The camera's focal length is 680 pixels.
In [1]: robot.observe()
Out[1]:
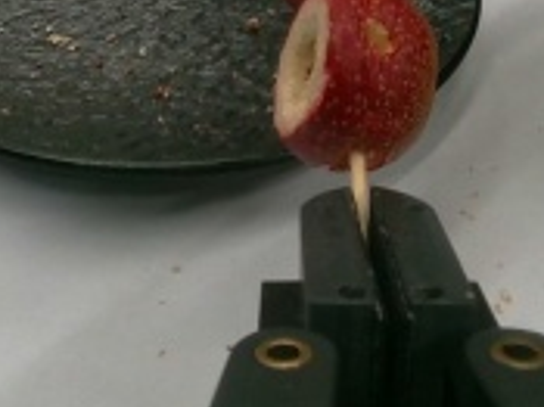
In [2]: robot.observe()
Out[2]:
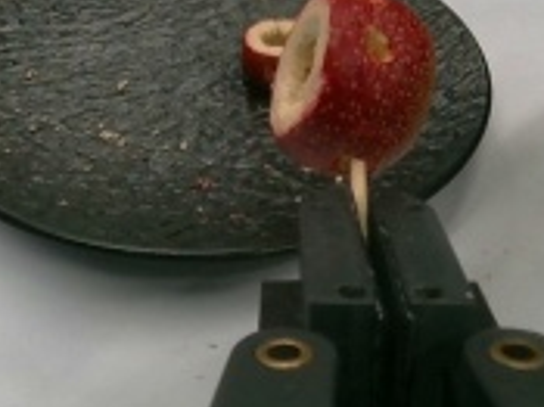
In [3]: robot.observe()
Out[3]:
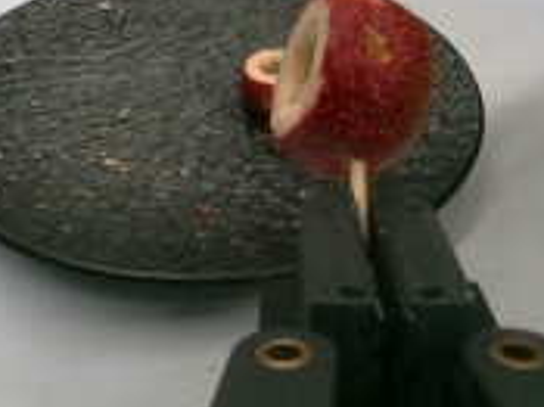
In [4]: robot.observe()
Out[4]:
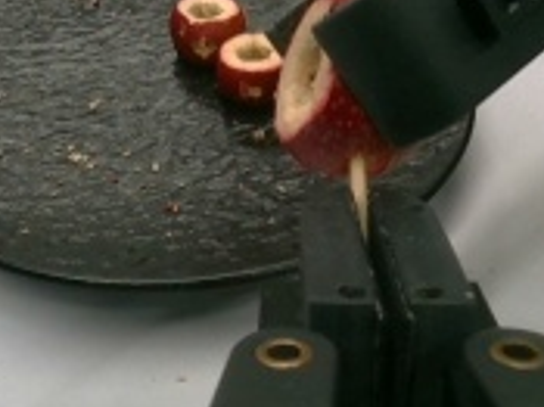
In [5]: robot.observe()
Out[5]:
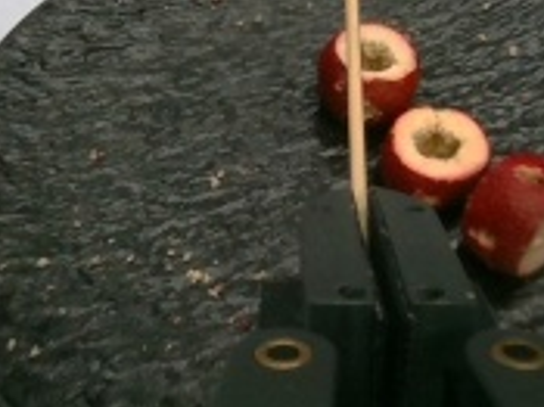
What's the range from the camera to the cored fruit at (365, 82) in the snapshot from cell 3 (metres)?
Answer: 0.127 metres.
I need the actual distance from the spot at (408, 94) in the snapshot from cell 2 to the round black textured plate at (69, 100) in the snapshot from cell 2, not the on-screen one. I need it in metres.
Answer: 0.167 metres.
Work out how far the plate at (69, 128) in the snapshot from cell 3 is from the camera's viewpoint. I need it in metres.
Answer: 0.253 metres.
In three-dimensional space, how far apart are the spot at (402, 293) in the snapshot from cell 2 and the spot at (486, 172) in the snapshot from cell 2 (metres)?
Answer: 0.177 metres.
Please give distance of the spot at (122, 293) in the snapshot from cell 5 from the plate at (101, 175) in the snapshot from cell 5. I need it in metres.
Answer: 0.036 metres.
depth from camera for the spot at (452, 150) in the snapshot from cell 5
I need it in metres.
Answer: 0.186 metres.
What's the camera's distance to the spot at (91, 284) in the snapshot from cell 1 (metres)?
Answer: 0.167 metres.
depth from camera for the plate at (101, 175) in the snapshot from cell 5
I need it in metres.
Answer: 0.184 metres.
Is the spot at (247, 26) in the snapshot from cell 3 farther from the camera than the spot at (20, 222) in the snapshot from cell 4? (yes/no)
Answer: Yes.
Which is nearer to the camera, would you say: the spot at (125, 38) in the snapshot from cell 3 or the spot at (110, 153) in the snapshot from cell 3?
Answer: The spot at (110, 153) in the snapshot from cell 3.
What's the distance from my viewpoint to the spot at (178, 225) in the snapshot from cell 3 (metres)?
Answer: 0.216 metres.
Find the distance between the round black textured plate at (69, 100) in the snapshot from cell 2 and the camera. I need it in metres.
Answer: 0.246 metres.
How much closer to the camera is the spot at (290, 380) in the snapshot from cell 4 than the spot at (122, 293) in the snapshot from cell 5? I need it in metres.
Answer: 0.099 metres.
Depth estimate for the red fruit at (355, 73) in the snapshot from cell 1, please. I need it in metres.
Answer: 0.085 metres.
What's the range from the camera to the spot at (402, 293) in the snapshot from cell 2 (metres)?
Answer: 0.080 metres.
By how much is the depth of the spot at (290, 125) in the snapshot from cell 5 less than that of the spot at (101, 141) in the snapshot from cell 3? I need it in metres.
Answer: 0.046 metres.
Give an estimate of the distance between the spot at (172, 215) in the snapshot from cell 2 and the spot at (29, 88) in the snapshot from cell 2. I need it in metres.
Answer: 0.088 metres.
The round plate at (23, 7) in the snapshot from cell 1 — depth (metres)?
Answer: 0.218 metres.
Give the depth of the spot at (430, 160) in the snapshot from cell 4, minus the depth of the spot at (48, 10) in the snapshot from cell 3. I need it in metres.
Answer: -0.091 metres.
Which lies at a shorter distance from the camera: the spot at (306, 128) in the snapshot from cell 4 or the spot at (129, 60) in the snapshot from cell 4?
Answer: The spot at (306, 128) in the snapshot from cell 4.
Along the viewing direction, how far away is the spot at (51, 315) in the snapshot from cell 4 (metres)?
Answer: 0.194 metres.
